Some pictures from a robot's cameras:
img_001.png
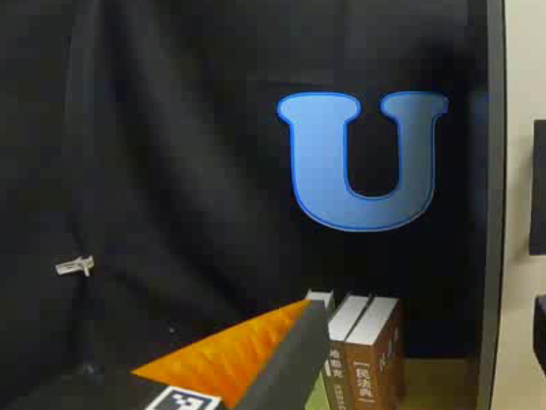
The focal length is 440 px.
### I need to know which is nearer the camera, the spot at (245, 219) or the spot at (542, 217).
The spot at (542, 217)

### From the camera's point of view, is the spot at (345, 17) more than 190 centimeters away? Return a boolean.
False

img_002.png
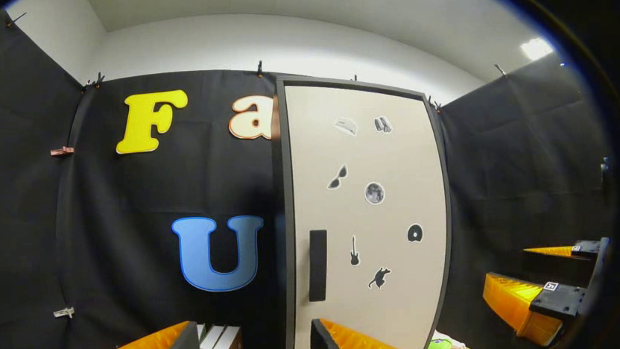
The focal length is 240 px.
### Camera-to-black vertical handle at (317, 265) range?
39.2 centimeters

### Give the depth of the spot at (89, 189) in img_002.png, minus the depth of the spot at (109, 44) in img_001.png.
-26.1 centimeters

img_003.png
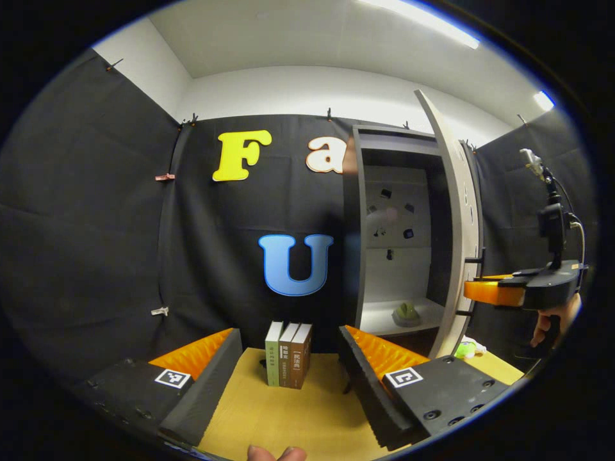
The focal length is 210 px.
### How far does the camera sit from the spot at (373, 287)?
75.3 centimeters

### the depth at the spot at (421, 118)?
97.3 centimeters

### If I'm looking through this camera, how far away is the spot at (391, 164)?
75.7 centimeters

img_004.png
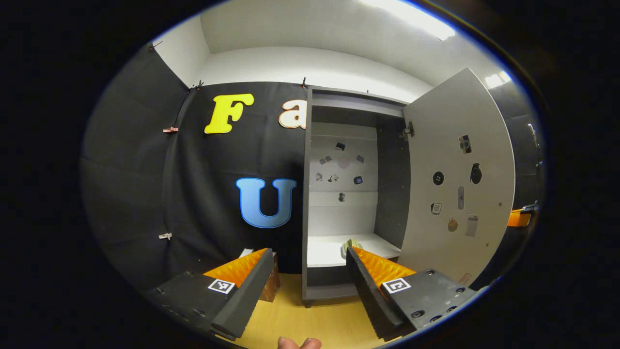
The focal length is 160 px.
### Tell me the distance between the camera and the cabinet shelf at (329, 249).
51.4 centimeters

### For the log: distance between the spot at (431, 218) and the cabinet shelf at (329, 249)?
37.7 centimeters

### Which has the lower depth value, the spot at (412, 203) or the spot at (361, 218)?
The spot at (412, 203)

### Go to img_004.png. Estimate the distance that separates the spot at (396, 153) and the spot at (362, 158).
19.7 centimeters

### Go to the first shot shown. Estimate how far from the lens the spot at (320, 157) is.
85.3 centimeters

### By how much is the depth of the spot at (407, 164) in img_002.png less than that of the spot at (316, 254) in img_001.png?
40.6 centimeters

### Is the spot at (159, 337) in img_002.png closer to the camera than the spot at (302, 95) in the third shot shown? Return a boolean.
True

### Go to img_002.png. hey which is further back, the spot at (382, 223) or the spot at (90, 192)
The spot at (90, 192)

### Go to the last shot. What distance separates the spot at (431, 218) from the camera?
32.5 centimeters

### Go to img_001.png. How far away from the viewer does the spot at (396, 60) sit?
76.1 centimeters

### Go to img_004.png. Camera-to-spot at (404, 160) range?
52.2 centimeters

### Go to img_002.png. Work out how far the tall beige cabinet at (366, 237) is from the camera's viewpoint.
44.1 centimeters

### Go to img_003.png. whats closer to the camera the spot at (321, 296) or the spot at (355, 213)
The spot at (355, 213)

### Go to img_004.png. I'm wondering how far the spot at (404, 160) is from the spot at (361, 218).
38.3 centimeters

